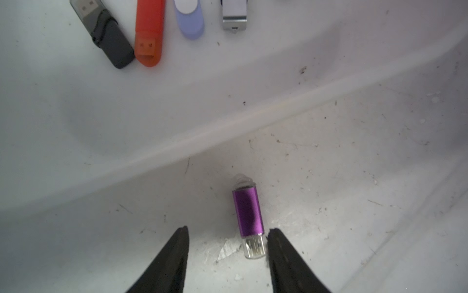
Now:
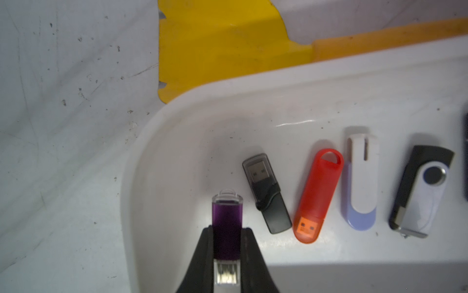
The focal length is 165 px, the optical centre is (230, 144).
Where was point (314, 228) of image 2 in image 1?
[152, 44]
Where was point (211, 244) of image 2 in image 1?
on the gripper
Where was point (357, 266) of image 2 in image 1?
[210, 80]
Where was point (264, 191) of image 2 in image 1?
[94, 20]
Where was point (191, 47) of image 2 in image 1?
out of view
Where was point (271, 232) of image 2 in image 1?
[117, 67]
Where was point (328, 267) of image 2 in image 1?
[185, 91]
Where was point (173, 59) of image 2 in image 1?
out of view
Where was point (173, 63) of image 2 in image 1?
out of view
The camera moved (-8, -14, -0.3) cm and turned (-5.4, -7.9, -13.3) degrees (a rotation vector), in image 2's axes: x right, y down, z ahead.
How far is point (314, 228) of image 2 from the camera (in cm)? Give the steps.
In image 1: (152, 44)
Lens distortion: small, but non-square pixels can throw off triangulation
Depth ≈ 11.5 cm
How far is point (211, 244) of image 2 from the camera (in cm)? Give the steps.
In image 1: it moves with the camera, so can't triangulate
Depth ≈ 7.8 cm
